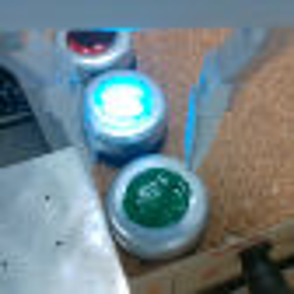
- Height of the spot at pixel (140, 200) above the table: 3.9cm
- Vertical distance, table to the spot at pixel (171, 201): 3.9cm
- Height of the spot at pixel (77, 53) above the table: 3.4cm
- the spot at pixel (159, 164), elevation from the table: 3.5cm
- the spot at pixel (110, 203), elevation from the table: 3.4cm
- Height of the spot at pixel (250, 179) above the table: 0.0cm
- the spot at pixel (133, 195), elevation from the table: 3.8cm
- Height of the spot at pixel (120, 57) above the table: 3.1cm
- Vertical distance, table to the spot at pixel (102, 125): 3.8cm
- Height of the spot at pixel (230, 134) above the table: 0.0cm
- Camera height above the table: 25.6cm
